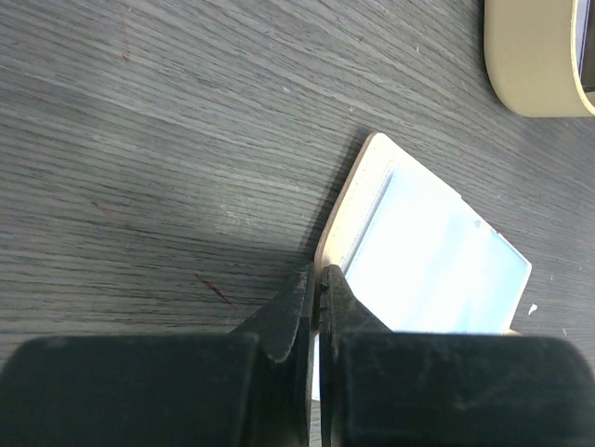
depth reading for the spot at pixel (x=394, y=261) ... 169 mm
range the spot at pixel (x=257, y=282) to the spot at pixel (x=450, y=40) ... 130 mm
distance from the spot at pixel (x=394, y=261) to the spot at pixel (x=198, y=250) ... 84 mm
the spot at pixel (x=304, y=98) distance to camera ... 137 mm
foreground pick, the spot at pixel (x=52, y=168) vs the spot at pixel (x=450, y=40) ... The spot at pixel (x=52, y=168)
